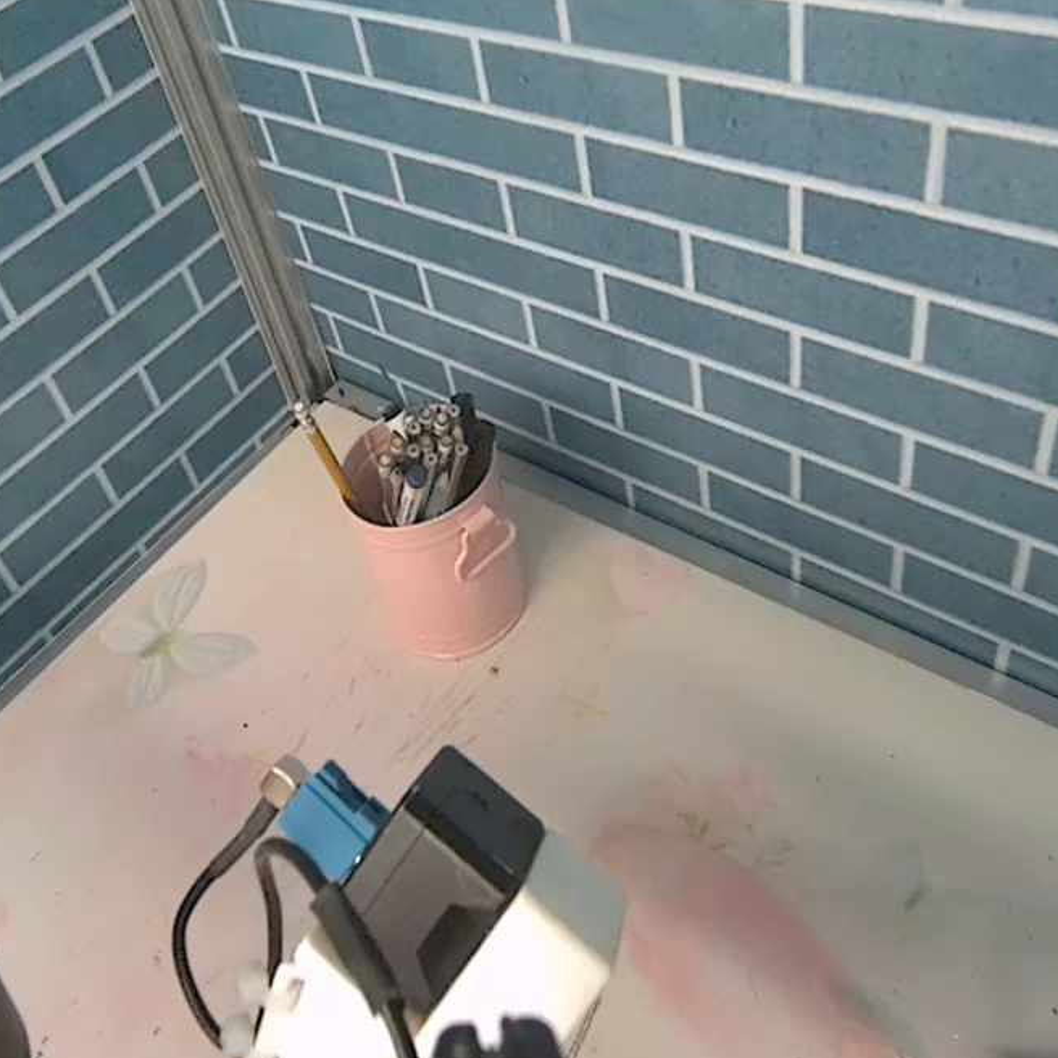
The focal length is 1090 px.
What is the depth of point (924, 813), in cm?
55.5
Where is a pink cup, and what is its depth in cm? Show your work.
Location: (449, 576)
Edges: (380, 593), (514, 548)
Size in pixels = sqrt((514 - 380)**2 + (593 - 548)**2) = 141 px
Actual size ~ 8.3 cm
Depth = focal length * actual size / size in pixels = 1090 * 8.3 / 141 = 64.2 cm
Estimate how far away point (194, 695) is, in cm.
69.2
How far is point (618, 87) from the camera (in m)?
0.54
